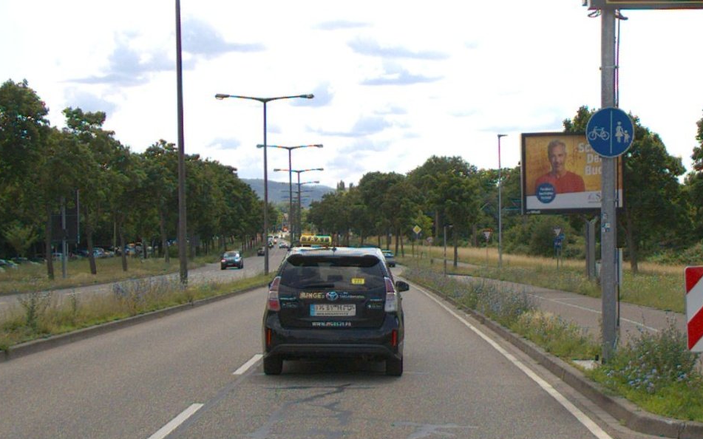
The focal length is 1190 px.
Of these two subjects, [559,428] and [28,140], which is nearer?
[559,428]

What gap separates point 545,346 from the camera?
684 inches

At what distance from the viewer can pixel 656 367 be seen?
11306mm

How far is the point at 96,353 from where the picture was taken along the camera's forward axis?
18786mm

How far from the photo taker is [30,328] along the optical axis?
770 inches

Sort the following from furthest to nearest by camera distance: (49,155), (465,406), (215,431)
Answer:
(49,155) > (465,406) > (215,431)

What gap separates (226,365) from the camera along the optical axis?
16.5m

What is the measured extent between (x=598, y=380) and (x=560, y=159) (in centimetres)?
3016

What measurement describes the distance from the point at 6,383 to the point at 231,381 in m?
2.68

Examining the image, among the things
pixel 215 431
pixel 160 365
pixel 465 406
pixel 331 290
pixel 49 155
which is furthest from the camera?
pixel 49 155

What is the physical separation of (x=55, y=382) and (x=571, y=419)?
6518 millimetres

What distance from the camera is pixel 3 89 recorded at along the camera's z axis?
58386 mm

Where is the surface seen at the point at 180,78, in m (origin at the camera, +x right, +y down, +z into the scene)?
(-5.21, -4.10, 36.95)

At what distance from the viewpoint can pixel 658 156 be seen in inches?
3056

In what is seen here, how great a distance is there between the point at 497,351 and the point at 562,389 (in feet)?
17.7

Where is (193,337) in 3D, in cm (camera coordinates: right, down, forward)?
(-295, 211, 2244)

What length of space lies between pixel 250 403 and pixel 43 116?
50.6m

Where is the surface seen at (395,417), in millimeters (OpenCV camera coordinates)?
(422, 1804, 11386)

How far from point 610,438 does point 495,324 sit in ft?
47.3

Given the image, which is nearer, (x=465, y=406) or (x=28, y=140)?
(x=465, y=406)

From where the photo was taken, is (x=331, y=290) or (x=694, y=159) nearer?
(x=331, y=290)

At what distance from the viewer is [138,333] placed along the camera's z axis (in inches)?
928

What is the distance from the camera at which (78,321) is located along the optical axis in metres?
21.7
